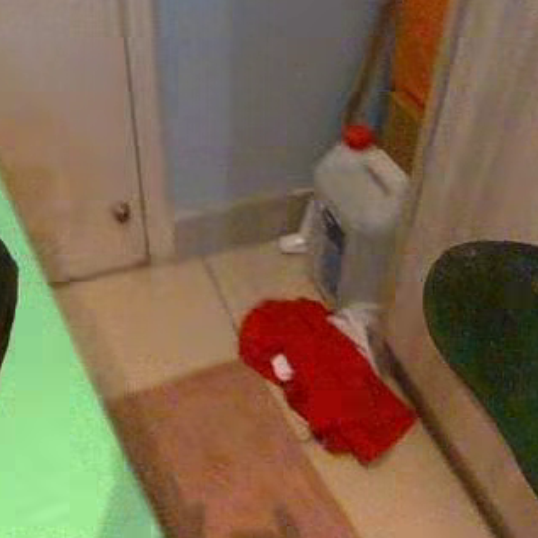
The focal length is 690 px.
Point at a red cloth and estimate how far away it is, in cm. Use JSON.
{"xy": [350, 409], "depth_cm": 89.7}
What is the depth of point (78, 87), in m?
0.939
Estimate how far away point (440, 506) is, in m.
0.842
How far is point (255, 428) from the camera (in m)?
0.923
